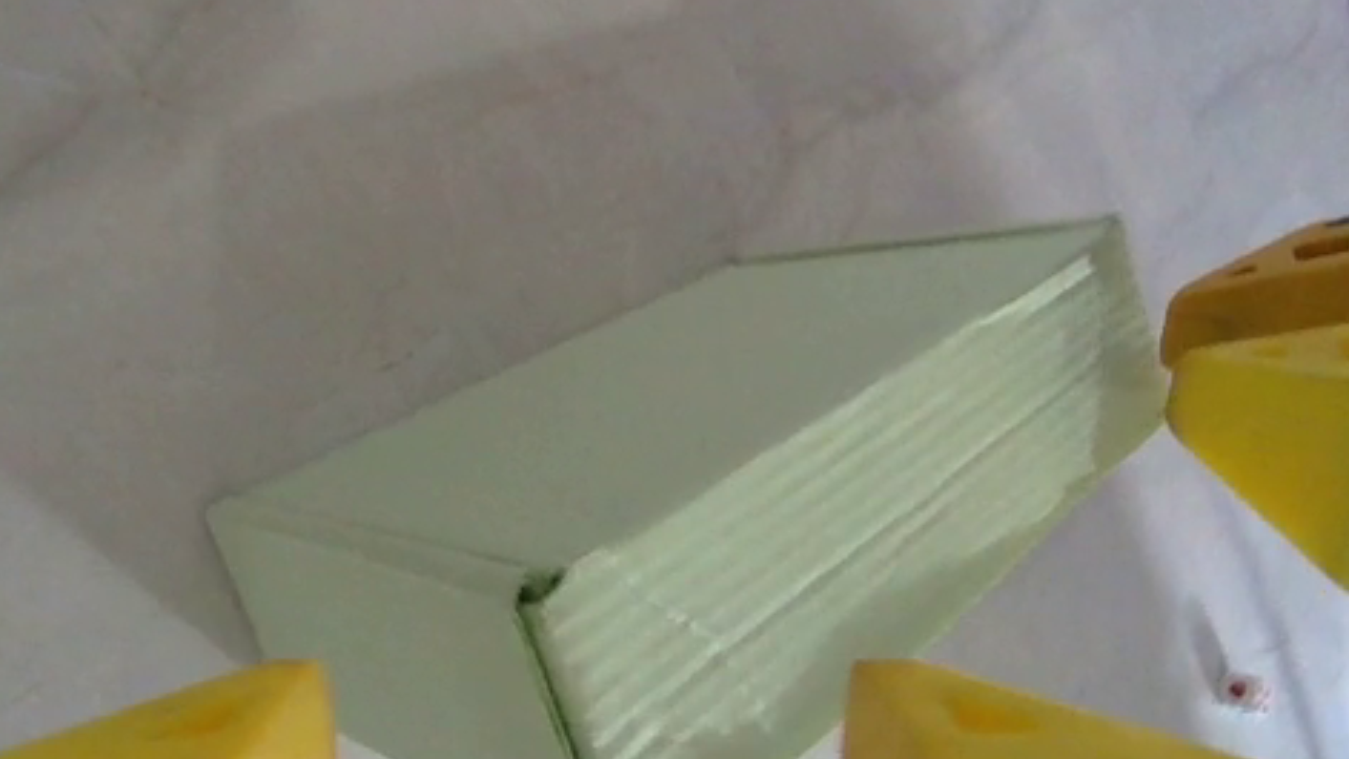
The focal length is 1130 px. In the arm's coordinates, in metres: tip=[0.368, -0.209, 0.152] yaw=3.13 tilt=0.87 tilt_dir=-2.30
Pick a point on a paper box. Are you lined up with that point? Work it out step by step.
Paper box: at (680, 494)
Where the gripper would land if lowered straight down: (116, 597)
Offset right in the image ≈ 0.040 m
Offset up in the image ≈ 0.018 m
Image right, in the arm's axes = (cos(yaw), sin(yaw)) = (cos(3.13), sin(3.13)) = (-1.000, 0.012)
Image up, in the arm's axes = (-sin(yaw), cos(yaw)) = (-0.012, -1.000)
Move = offset right × image right + offset up × image up = 0.040 × (-1.000, 0.012) + 0.018 × (-0.012, -1.000) = (-0.040, -0.018) m
Target = tip + move = (0.368, -0.209) + (-0.040, -0.018) = (0.328, -0.227) m
Distance to move = √((-0.040)² + (-0.018)²) = 0.044 m
Lined up (within 0.02 m)? 0.044 ≥ 0.02, so no
